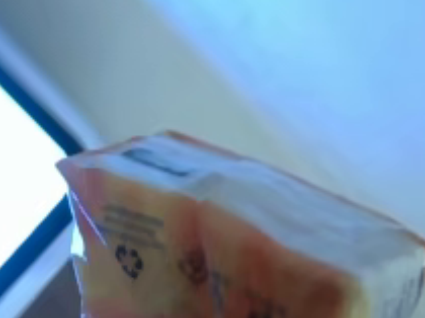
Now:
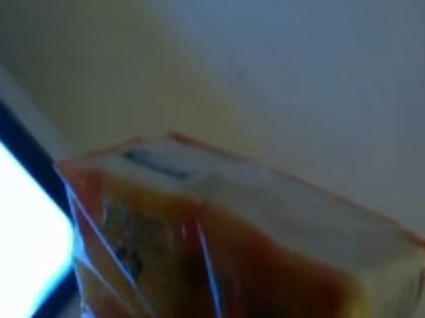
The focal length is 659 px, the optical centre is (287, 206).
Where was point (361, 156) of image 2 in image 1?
[338, 95]
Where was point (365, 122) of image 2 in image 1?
[335, 62]
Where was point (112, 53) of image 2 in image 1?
[115, 19]
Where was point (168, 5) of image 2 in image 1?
out of view
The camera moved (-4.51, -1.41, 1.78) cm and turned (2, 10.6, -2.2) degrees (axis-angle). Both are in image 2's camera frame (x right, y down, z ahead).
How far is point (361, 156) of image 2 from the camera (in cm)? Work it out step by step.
In image 1: (338, 95)
Lens distortion: small
Without the rotation = (338, 95) rotated by (-2, -10.6, 2.2) degrees = (220, 118)
Disparity in x = 220 - 361 = -141 px
Pixels from centre = 220 - 287 = -67 px
Depth = (focal length * move right - pixels from centre * move ahead) / disparity = (659 * (-4.51) - (-67) * 1.78) / (-141) = (-2972.09 - (-119.26)) / (-141) = -2852.83 / (-141) = 20.2 cm
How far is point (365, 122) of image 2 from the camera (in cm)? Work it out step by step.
In image 1: (335, 62)
Lens distortion: small
Without the rotation = (335, 62) rotated by (-2, -10.6, 2.2) degrees = (218, 85)
Disparity in x = 218 - 365 = -147 px
Pixels from centre = 218 - 287 = -69 px
Depth = (focal length * move right - pixels from centre * move ahead) / disparity = (659 * (-4.51) - (-69) * 1.78) / (-147) = (-2972.09 - (-122.82)) / (-147) = -2849.27 / (-147) = 19.4 cm
